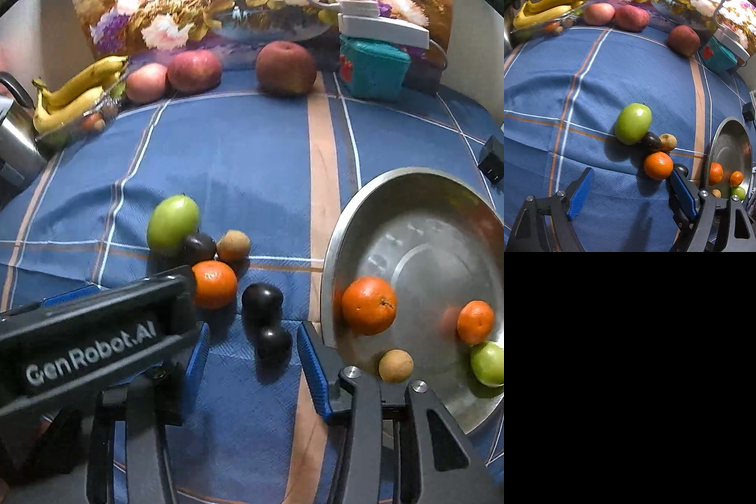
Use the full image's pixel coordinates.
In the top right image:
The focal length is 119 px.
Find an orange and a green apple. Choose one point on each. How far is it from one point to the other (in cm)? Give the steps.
Orange: pixel (658, 165), depth ≈ 13.0 cm
Green apple: pixel (633, 124), depth ≈ 12.6 cm
Difference in the image plane ≈ 5.4 cm
Depth difference = 13.0 - 12.6 = 0.4 cm
Distance = √(difference in the image plane² + depth difference²) = √(5.4² + 0.4²) = 5.4 cm
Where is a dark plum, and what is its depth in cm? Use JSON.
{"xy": [651, 139], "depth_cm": 13.5}
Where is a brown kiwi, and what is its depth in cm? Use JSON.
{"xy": [667, 142], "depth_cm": 14.6}
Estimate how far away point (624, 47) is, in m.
0.177
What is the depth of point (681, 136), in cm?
17.4
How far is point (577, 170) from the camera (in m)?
0.133
